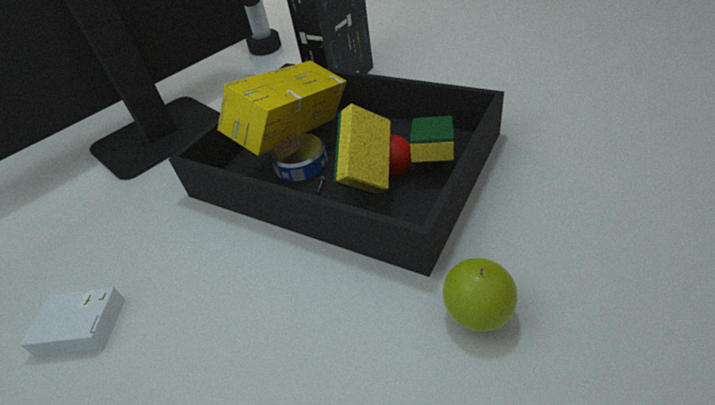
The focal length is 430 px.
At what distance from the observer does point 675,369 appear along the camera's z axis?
1.300 ft

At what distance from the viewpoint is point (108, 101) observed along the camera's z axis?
28.70 inches

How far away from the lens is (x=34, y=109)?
0.66 metres

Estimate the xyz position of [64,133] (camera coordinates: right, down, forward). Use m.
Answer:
(-0.599, -0.140, 0.882)

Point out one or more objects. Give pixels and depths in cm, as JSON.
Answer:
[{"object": "sponge", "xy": [362, 151], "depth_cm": 55.0}, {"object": "block", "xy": [287, 147], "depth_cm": 61.9}, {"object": "box", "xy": [279, 105], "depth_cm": 56.2}]

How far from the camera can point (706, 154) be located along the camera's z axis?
1.928 feet

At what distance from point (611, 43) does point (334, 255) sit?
706mm

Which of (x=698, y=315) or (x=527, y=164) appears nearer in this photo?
(x=698, y=315)

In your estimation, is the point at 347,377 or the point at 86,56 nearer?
the point at 347,377

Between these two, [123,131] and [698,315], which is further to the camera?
[123,131]

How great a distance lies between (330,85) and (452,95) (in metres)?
0.19

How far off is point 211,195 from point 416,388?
1.307ft

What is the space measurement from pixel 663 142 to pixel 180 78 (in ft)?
3.11

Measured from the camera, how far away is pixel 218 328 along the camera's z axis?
49.6 centimetres

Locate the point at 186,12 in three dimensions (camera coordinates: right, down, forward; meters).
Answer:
(-0.302, -0.336, 0.763)

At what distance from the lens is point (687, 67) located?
0.74m

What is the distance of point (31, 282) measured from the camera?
0.59 meters

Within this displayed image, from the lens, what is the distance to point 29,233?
667 mm
